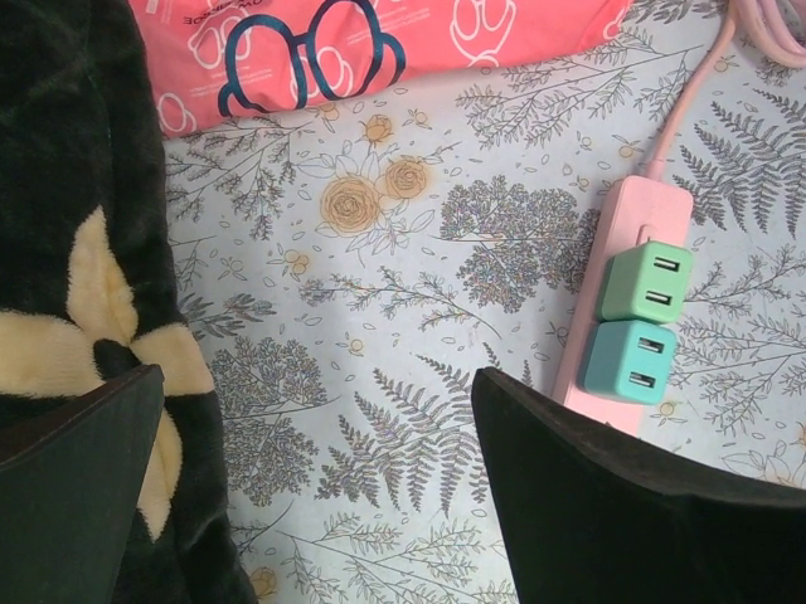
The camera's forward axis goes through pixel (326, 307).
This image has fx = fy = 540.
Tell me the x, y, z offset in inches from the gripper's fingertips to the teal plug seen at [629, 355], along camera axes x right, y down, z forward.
(6.0, 0.2, 4.7)
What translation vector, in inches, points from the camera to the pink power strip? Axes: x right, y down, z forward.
(7.6, -2.4, 12.7)
